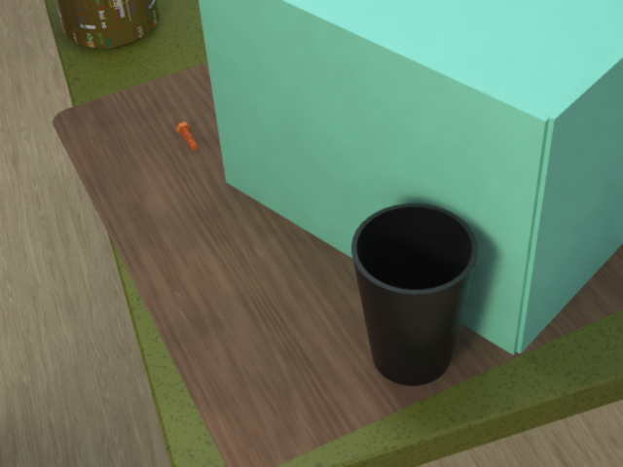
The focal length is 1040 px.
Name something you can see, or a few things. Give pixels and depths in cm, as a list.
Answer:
- bolt (186,133): 82.3 cm

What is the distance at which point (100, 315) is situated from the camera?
1926 millimetres

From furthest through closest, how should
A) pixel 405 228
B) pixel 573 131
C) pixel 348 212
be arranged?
pixel 348 212 → pixel 405 228 → pixel 573 131

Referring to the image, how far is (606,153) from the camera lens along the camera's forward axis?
2.007 feet

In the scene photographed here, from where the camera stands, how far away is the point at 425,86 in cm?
57.3

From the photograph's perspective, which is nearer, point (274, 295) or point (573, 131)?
point (573, 131)

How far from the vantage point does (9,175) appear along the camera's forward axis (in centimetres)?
221.7

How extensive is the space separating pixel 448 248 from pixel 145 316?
0.700 ft

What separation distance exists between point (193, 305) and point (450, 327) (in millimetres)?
188

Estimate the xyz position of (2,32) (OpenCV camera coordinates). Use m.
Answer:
(-0.773, -0.502, 2.600)

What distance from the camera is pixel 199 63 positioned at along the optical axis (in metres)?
0.901

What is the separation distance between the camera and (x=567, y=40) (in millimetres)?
574

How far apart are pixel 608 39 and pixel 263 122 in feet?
0.789

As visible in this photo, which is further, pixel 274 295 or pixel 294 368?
pixel 274 295

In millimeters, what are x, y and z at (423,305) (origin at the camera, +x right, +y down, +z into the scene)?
(63, 40, 580)

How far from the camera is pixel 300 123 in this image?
0.678 m

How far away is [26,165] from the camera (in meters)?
2.236

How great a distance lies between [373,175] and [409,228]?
0.153 feet
